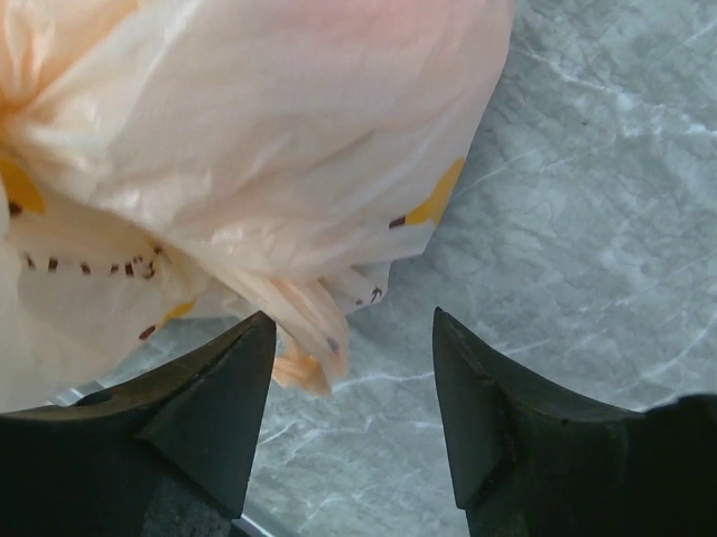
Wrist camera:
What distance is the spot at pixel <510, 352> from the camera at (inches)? about 9.1 inches
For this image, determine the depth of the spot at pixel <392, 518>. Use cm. about 26.6 centimeters
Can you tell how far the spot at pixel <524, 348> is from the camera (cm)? about 23.1 centimeters
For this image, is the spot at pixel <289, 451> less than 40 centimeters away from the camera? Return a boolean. true
